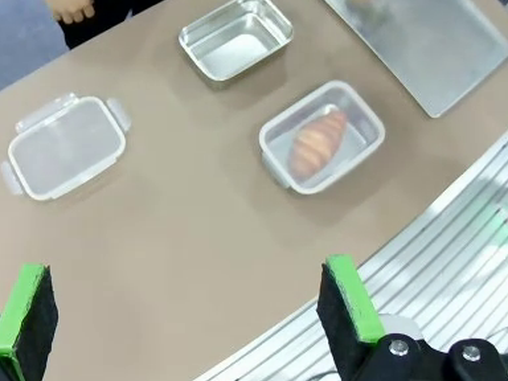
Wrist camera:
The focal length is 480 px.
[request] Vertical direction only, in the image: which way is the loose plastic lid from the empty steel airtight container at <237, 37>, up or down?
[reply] down
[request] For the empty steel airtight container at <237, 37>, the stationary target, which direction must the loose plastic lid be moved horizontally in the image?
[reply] right
